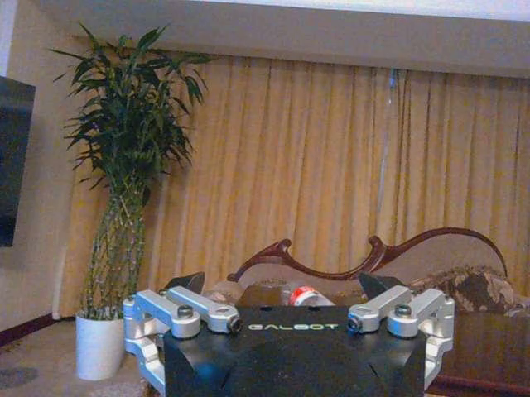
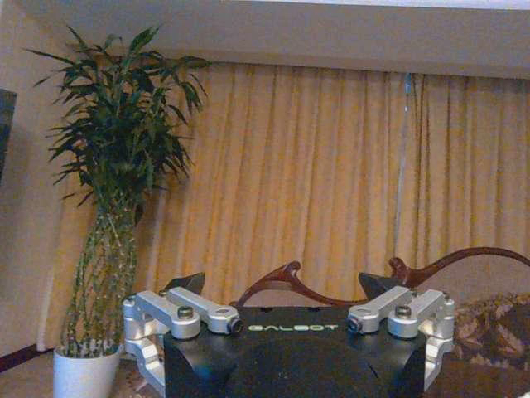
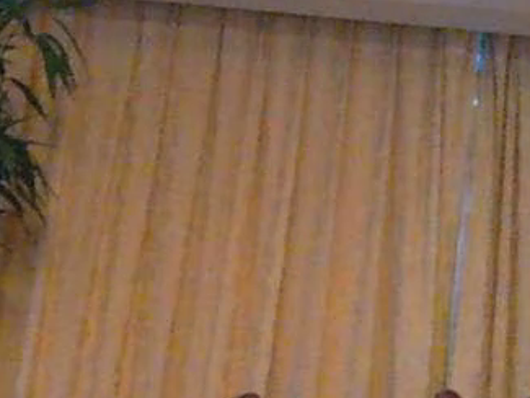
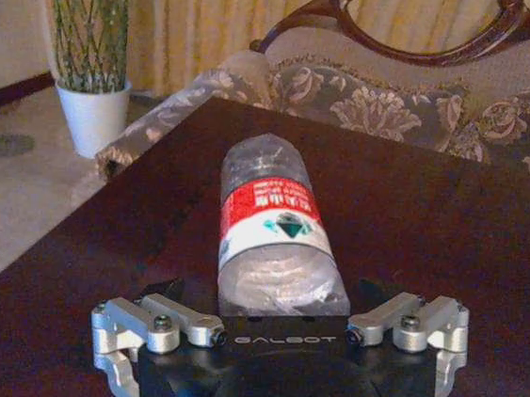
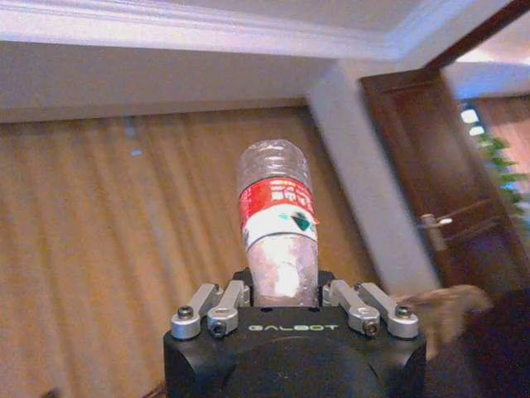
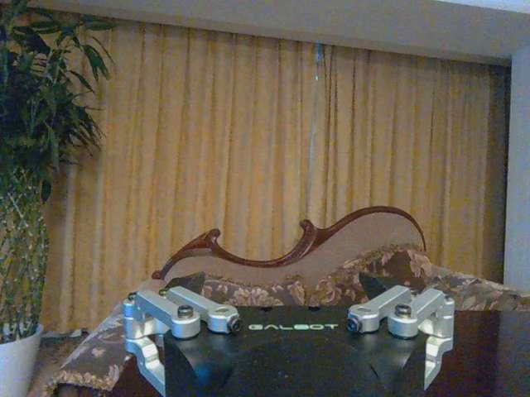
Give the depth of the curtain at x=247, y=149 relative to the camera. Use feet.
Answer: 8.1 feet
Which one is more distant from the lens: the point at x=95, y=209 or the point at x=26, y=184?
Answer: the point at x=95, y=209
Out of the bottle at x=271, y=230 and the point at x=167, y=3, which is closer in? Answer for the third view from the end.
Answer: the bottle at x=271, y=230
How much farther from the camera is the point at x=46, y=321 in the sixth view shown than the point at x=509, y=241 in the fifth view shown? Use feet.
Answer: 1.1 feet
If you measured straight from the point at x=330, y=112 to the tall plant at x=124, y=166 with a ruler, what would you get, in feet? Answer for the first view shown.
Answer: 5.3 feet
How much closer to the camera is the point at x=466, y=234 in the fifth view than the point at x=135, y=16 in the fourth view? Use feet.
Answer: 1.0 feet
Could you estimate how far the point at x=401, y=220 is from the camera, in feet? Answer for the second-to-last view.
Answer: 6.1 feet
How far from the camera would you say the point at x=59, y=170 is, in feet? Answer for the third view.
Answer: 8.0 feet
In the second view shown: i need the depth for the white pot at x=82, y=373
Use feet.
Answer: 5.2 feet
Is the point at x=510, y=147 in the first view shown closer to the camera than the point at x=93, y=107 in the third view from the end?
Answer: no
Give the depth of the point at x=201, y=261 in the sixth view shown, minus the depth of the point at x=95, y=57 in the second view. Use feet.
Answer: -1.7 feet
